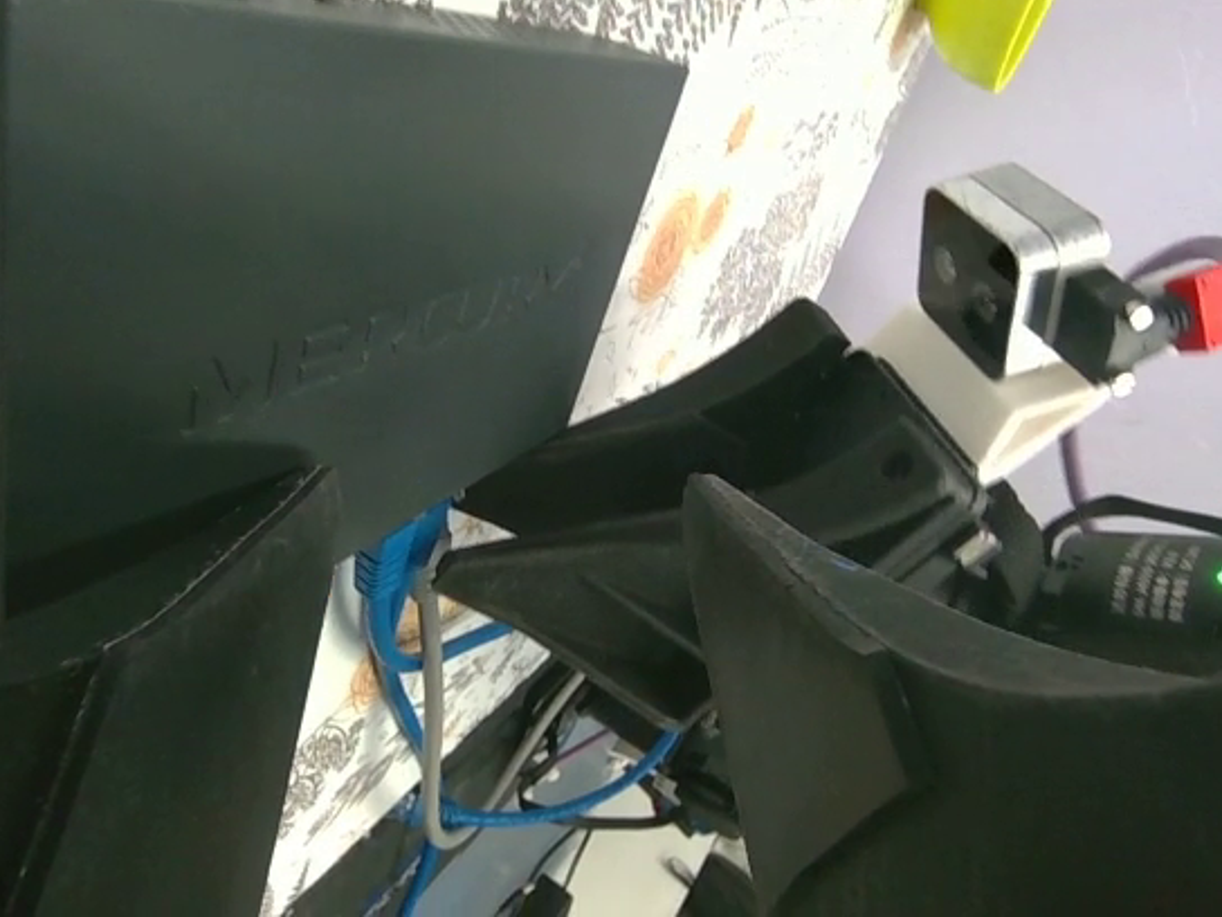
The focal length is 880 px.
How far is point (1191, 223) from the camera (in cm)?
55.8
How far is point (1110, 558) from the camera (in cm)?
23.9
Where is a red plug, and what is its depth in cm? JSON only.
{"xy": [1211, 288], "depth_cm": 19.4}
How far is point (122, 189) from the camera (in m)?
0.090
